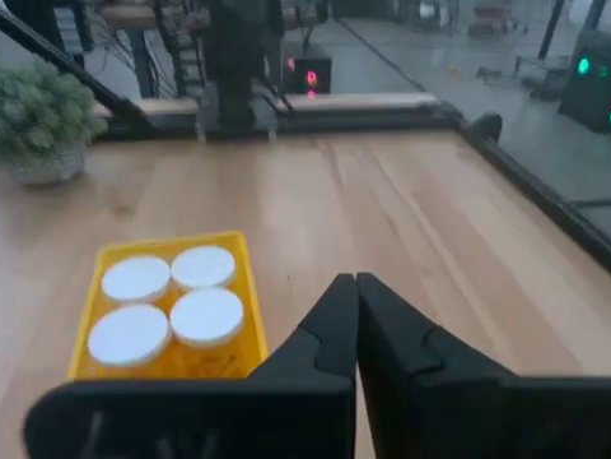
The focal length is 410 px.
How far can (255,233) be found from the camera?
0.439m

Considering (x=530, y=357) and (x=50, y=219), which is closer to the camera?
(x=530, y=357)

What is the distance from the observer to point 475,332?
1.092 ft

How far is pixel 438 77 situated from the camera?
153.18 inches

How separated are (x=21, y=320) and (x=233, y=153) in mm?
340

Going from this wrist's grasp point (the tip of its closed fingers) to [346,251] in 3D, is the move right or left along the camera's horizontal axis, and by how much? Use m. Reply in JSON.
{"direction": "right", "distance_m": 0.028}

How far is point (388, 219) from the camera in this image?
18.32 inches

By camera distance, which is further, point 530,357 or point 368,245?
point 368,245

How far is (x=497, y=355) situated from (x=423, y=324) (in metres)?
0.282

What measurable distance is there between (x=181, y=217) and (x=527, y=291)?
0.359 m

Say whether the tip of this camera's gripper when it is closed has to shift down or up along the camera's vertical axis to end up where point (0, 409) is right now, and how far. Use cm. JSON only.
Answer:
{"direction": "down", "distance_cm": 10.0}

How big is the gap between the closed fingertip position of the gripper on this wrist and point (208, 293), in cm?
18.3

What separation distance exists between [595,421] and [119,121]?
0.679m

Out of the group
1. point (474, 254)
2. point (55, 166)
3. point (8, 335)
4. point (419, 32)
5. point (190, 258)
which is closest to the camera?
point (190, 258)

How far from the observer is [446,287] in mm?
376

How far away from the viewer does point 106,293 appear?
27.2cm

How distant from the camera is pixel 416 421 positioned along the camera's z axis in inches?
2.34

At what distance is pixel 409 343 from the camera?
67 mm

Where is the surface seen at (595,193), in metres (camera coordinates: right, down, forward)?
(1.639, -0.205, 2.274)

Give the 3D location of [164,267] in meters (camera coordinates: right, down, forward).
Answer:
(-0.099, 0.026, 0.295)

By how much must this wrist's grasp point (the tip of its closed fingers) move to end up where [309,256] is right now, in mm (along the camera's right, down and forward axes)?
(-9, 9, 302)

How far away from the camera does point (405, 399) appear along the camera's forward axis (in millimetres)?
64

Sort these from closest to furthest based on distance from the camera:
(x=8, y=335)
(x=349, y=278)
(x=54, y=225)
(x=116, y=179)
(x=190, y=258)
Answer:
(x=349, y=278) → (x=190, y=258) → (x=8, y=335) → (x=54, y=225) → (x=116, y=179)

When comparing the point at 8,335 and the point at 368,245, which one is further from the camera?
the point at 368,245

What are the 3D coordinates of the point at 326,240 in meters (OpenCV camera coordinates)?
(0.022, 0.011, 0.432)

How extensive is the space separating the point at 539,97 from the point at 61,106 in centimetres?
407.3

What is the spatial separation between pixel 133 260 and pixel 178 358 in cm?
8.8
